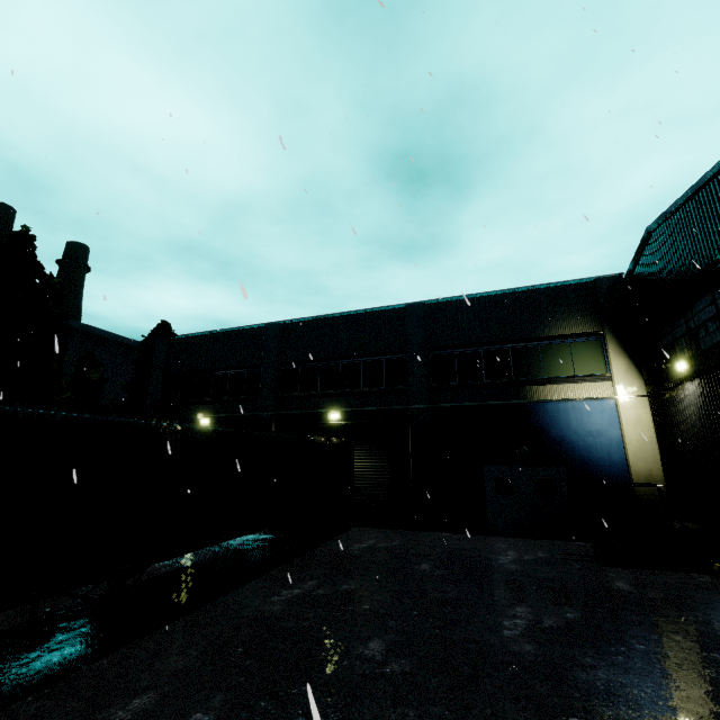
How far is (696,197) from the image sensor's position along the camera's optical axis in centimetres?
978

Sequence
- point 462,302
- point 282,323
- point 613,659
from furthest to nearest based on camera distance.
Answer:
1. point 282,323
2. point 462,302
3. point 613,659

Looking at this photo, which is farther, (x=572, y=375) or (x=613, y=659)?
(x=572, y=375)

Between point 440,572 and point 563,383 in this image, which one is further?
point 563,383

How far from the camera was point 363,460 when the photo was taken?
1684 centimetres

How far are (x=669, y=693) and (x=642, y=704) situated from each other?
1.84 feet

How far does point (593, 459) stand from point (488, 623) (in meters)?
9.56

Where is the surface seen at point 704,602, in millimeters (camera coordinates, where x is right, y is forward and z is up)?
(7277, 7598, -5117)

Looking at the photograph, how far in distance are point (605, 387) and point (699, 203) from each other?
6.86 meters

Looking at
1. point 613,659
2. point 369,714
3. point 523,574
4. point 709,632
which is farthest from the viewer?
point 523,574

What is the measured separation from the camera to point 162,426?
693 centimetres

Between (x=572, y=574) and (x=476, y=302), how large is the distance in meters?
11.0

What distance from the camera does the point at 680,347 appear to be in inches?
456

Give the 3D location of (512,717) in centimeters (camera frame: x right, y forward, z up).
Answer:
(180, 425, -422)

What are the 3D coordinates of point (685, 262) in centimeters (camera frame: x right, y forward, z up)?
(958, 1059, 286)

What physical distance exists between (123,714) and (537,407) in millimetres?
14623

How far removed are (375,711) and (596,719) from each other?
260cm

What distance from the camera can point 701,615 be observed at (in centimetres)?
695

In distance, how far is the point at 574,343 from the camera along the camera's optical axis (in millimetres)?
14898

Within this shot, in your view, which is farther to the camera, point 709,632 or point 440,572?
point 440,572

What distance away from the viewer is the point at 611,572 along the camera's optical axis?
377 inches

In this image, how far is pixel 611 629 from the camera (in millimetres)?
6414

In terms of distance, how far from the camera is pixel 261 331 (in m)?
20.4
